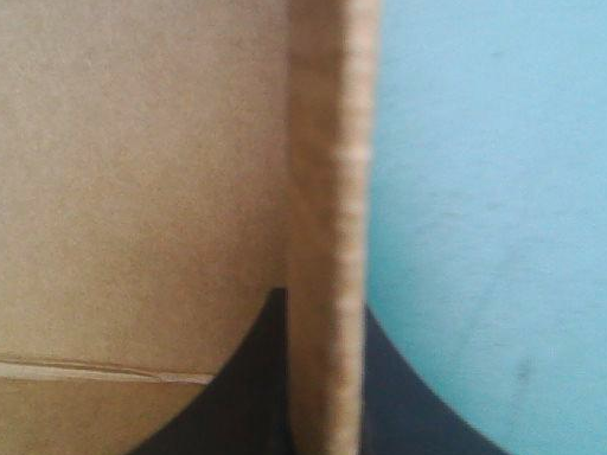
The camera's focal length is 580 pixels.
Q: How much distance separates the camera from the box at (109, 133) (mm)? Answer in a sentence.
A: The range from the camera to the box at (109, 133) is 183 mm.
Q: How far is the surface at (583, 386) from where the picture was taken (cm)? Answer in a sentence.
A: From the lens, the surface at (583, 386) is about 27.5 cm away.
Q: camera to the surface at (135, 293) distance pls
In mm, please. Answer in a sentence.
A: The range from the camera to the surface at (135, 293) is 196 mm.
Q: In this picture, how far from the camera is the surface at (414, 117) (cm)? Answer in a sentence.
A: Looking through the camera, the surface at (414, 117) is about 26.8 cm away.
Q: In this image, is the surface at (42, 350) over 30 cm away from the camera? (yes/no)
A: No
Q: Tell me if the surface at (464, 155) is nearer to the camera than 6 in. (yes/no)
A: No
